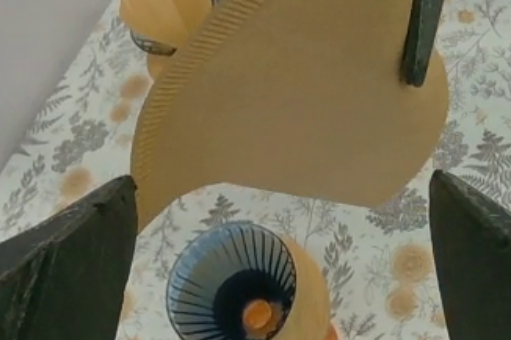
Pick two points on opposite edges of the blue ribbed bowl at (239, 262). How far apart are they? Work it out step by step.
Real span ≈ 9.4 cm
Opposite edges: (166, 288), (295, 288)
Apparent span = 295 − 166 = 129 px
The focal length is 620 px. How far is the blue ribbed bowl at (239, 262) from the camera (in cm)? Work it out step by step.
Depth = focal length × real span ÷ apparent span = 620 × 9.4 ÷ 129 = 45.2 cm
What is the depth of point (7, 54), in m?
0.776
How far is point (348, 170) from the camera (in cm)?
18.1
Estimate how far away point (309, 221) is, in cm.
65.1
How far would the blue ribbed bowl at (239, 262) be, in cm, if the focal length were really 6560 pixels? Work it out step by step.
Depth = focal length × real span ÷ apparent span = 6560 × 9.4 ÷ 129 = 478.0 cm
